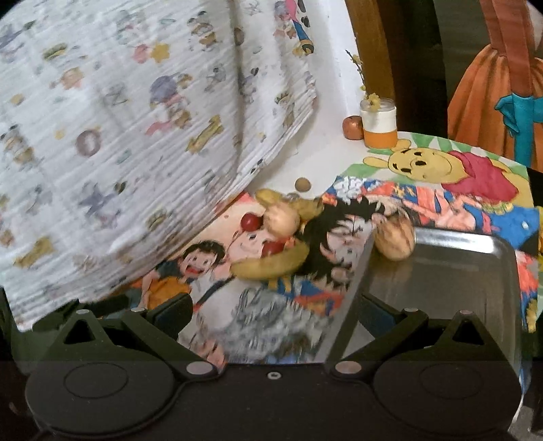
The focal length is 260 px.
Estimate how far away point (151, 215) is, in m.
0.33
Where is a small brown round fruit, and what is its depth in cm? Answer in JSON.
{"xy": [353, 130], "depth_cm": 55.4}
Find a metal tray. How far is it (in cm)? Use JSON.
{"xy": [453, 271], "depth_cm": 24.3}
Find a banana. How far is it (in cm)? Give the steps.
Position in the image: (278, 265)
Opposite edges: (236, 277), (308, 252)
Span in pixels = sqrt((308 - 236)^2 + (277 - 252)^2) = 76 px
Physical span ≈ 9.5 cm
Depth = focal length * physical span / span in pixels = 260 * 9.5 / 76 = 32.5 cm
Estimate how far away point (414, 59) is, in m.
0.53
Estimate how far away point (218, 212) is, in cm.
42.6
